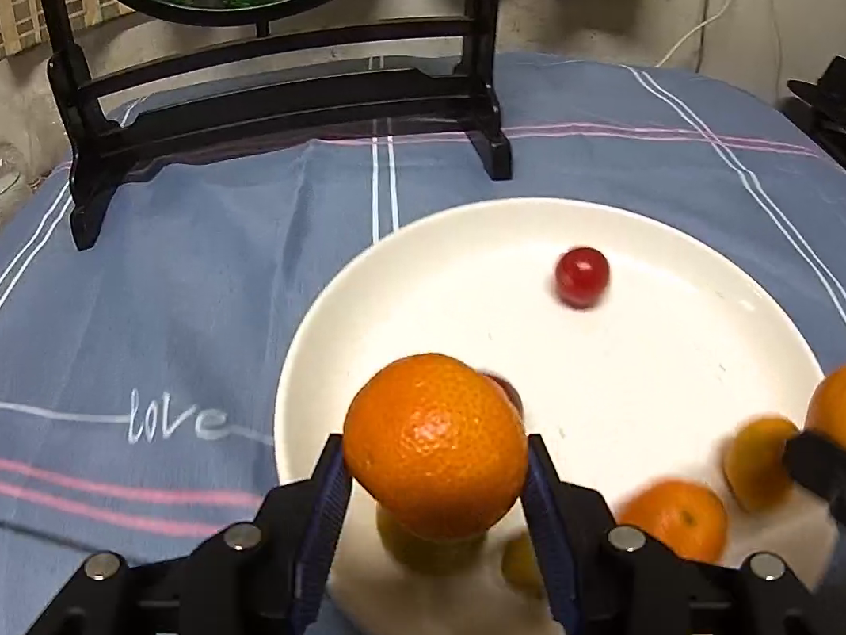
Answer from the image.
What would you say the width of the large orange at x=434, y=438 is, in cm? Leave out the unit.
4.1
Which of these two is further from the camera: the large orange at x=434, y=438, the blue cloth at x=96, y=395?
blue cloth
